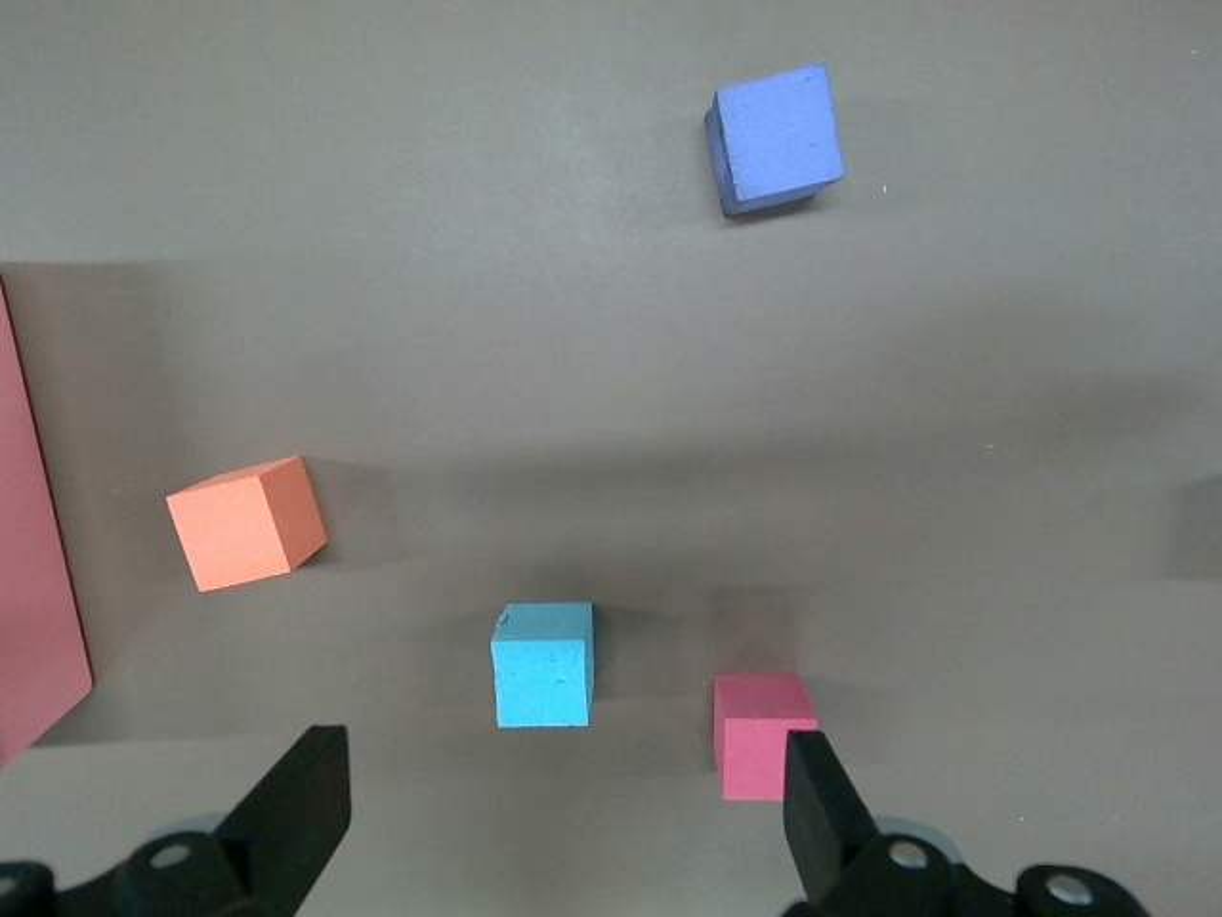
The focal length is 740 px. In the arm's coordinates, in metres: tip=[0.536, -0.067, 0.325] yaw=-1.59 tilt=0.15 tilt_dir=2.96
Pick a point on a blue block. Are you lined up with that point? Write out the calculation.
Blue block: pixel (541, 640)
Going straight down, the gripper lands at: (613, 443)
Gap right in the picture: about -0.044 m
Gap up in the picture: about -0.109 m
Picture right, in the arm's axes = (cos(yaw), sin(yaw)) = (cos(-1.59), sin(-1.59)) = (-0.019, -1.000)
Picture up, in the arm's axes = (-sin(yaw), cos(yaw)) = (1.000, -0.019)
Move = gap right * picture right + gap up * picture up = -0.044 * (-0.019, -1.000) + (-0.109) * (1.000, -0.019) = (-0.108, 0.046) m
Target = tip + move = (0.536, -0.067) + (-0.108, 0.046) = (0.428, -0.021) m
Length of the move = sqrt((-0.108)^2 + 0.046^2) = 0.117 m
Lined up (within 0.02 m)? 0.117 >= 0.02, so no
